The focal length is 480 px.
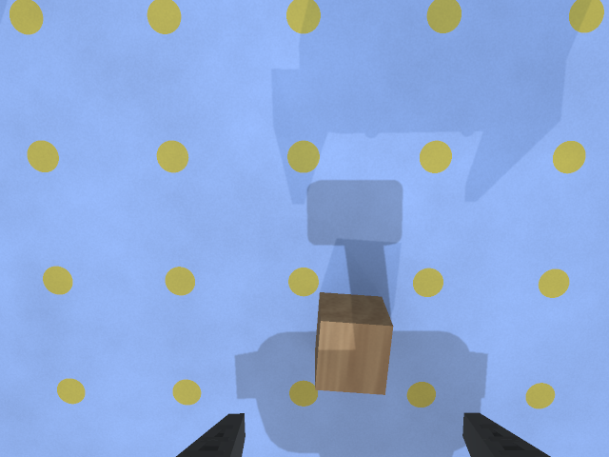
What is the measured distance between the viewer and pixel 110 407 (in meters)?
0.211

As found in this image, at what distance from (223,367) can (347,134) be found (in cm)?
11.1

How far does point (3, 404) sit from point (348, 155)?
7.30 inches

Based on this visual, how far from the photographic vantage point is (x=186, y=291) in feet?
0.650

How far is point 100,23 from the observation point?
176 mm

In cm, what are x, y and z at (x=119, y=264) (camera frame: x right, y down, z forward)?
(-7.6, 1.5, 19.6)

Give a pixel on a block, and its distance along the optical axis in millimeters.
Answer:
[352,344], 171 millimeters

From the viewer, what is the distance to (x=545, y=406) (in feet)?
0.678

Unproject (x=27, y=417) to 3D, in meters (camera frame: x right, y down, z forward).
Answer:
(-0.123, 0.084, 0.213)

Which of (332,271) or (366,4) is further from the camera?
(332,271)

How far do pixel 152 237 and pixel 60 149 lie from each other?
49 mm

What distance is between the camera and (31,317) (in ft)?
0.663

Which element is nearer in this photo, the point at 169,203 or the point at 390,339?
the point at 390,339

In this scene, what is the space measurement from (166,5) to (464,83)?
11.3 cm

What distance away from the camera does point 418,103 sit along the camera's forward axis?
180 mm

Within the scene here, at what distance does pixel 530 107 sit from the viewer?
179mm

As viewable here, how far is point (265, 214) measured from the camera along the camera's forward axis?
0.625ft
